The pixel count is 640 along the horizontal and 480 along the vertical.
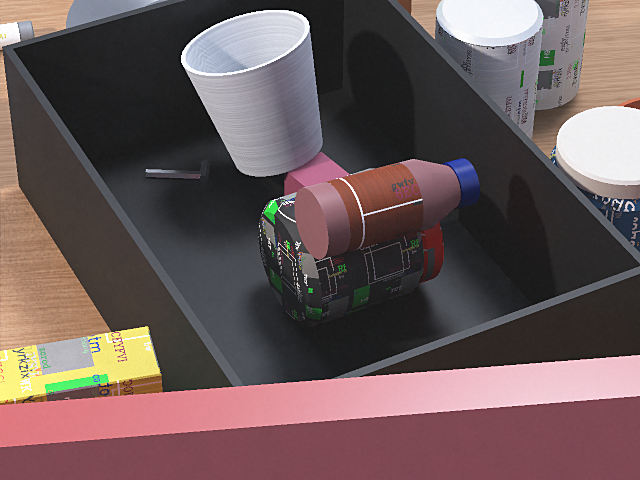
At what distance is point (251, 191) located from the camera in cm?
139.7

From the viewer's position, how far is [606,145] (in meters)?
1.241

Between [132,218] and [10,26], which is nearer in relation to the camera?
[132,218]

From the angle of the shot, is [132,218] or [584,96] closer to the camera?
[132,218]

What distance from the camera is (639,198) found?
122.5 cm

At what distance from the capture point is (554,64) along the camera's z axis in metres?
1.440

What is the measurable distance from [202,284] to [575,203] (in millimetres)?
263

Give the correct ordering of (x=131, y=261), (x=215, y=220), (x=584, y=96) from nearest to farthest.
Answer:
1. (x=131, y=261)
2. (x=215, y=220)
3. (x=584, y=96)

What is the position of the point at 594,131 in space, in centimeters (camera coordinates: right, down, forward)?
(17.2, -6.8, 125.1)

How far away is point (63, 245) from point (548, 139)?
36.3 centimetres

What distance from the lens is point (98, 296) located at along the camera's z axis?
1296 mm

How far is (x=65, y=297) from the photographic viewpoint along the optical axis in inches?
51.91

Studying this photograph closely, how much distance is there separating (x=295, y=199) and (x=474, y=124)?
151 millimetres

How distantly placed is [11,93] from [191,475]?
2.257 feet

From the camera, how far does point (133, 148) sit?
1427 millimetres

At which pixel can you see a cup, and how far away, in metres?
[263, 96], 1.320 metres

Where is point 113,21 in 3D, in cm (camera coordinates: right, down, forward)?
(-14.0, -14.8, 135.0)

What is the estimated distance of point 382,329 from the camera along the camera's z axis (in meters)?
1.293
